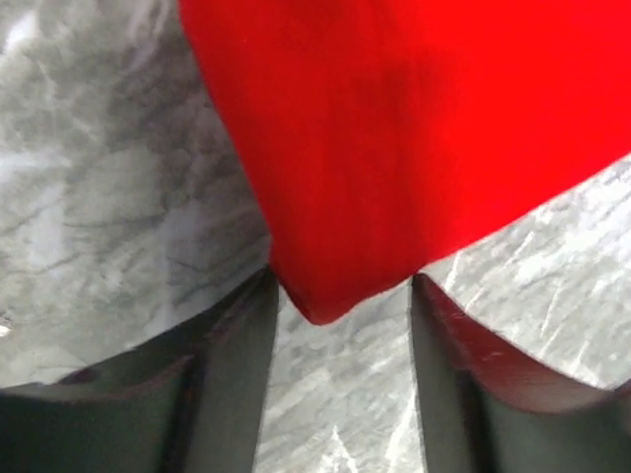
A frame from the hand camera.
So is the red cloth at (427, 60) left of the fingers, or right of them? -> The answer is right.
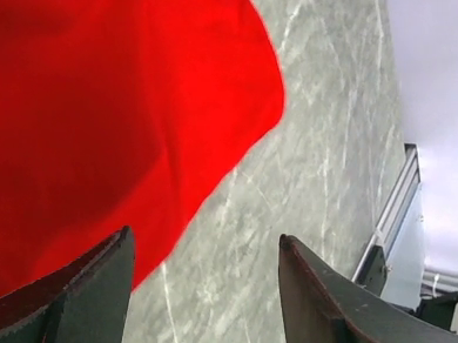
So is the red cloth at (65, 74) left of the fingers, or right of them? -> The answer is left.
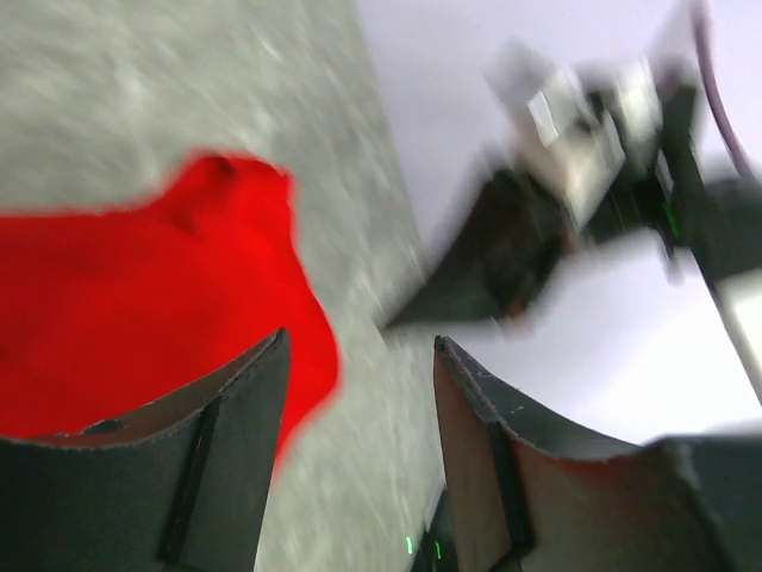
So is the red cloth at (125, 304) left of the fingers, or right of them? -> The answer is left.
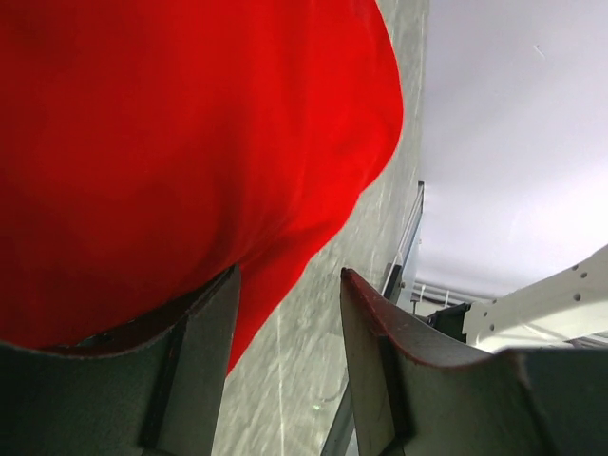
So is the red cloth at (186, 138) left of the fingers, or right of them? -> The answer is left.
